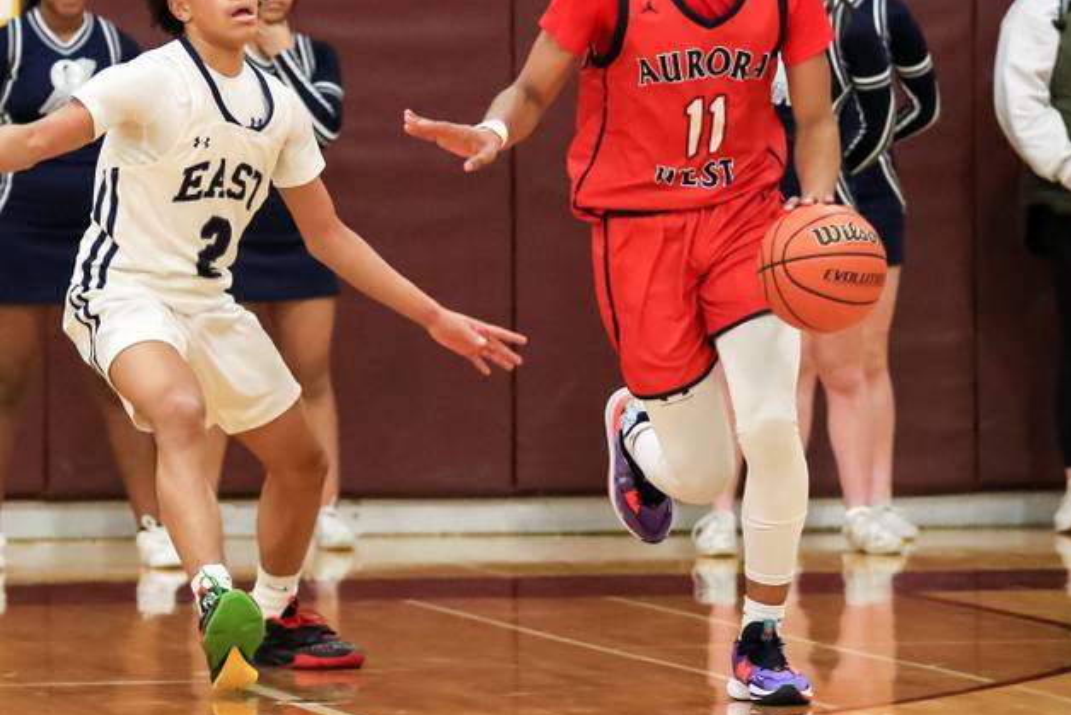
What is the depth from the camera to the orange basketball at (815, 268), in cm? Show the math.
Edge pixels: (823, 203), (823, 334)
Physical size across the line of sight ≈ 26.2 cm
Size in pixels = 334 - 203 = 131 px
Focal length ≈ 4840 px
Distance = focal length * physical size / size in pixels = 4840 * 26.2 / 131 = 968.0 cm
